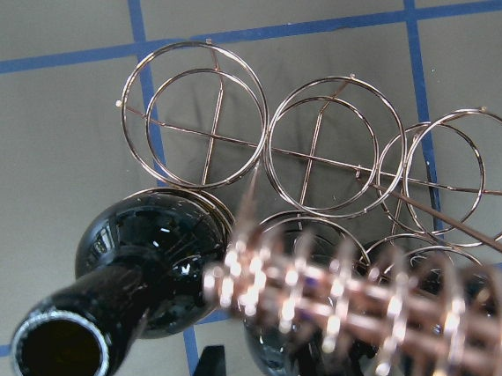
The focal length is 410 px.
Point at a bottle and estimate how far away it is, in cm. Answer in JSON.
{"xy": [143, 253], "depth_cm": 16.0}
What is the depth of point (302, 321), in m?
0.15
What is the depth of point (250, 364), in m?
0.37
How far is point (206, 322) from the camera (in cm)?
36.5
